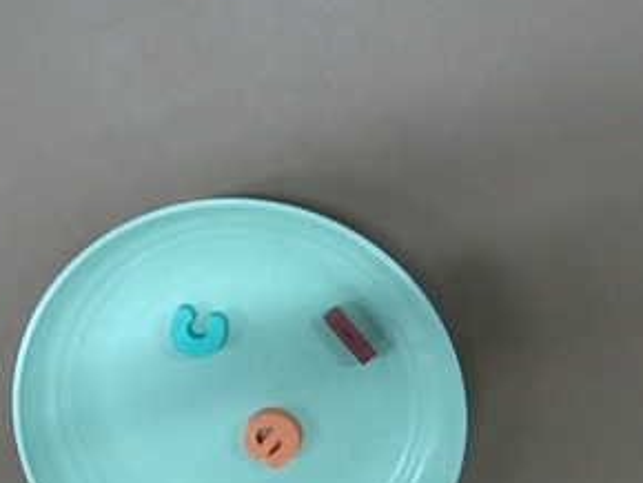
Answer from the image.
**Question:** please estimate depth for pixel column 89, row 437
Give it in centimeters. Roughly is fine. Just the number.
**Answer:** 39

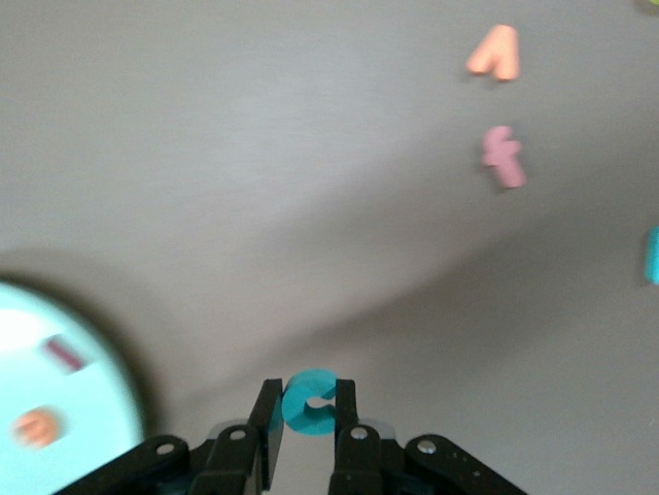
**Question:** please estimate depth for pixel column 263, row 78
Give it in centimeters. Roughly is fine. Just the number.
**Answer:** 22

